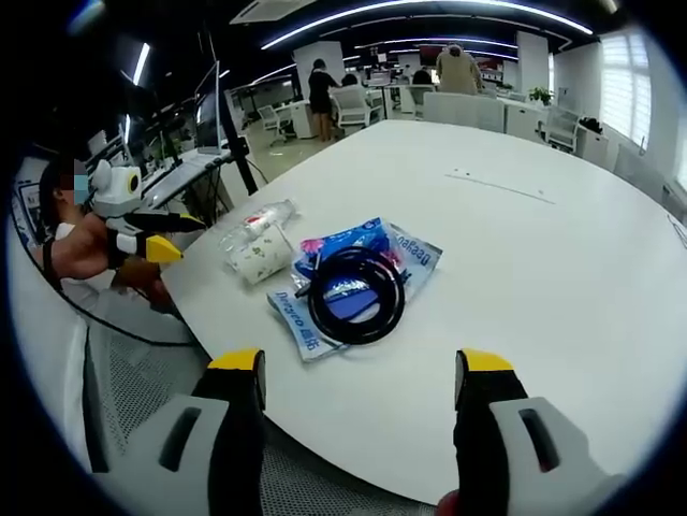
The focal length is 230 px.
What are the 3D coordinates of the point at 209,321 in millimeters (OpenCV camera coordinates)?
(-216, 106, 280)

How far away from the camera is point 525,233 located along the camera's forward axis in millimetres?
312

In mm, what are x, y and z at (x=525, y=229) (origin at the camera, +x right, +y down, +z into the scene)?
(306, -39, 318)

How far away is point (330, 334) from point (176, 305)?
0.306 m

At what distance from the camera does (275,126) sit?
392.0 cm

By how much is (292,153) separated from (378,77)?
1.863 m

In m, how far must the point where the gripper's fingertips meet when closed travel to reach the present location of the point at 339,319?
0.118

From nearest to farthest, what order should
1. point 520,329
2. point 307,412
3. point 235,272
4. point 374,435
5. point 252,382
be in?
point 252,382, point 374,435, point 307,412, point 520,329, point 235,272

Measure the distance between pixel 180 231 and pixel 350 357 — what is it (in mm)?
308

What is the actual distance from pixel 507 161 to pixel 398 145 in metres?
0.363

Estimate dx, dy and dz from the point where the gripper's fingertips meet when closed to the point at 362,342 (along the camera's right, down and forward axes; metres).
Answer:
(-0.002, 0.040, 0.098)

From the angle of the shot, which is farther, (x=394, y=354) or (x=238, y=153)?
(x=238, y=153)

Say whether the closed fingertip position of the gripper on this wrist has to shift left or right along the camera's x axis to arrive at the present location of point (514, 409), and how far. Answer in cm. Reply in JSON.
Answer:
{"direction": "right", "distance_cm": 4.4}

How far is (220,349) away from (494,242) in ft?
1.413

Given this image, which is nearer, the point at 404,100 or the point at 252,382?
the point at 252,382

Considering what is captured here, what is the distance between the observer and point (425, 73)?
2.054 m

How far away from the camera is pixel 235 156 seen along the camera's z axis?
58.2 cm

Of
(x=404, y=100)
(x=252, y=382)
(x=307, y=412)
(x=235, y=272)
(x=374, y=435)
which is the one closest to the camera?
(x=252, y=382)

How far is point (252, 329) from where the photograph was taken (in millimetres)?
265

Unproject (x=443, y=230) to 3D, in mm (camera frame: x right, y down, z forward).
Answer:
(148, -34, 350)

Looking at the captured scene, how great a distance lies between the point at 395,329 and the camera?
24.0 cm

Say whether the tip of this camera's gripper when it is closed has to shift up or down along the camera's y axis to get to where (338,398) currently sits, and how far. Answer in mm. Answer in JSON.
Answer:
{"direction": "down", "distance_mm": 91}

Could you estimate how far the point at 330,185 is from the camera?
1.730ft

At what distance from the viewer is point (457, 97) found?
34.35 inches

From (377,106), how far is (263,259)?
330.4 centimetres

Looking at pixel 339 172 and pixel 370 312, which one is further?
pixel 339 172

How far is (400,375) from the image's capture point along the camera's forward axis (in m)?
0.200
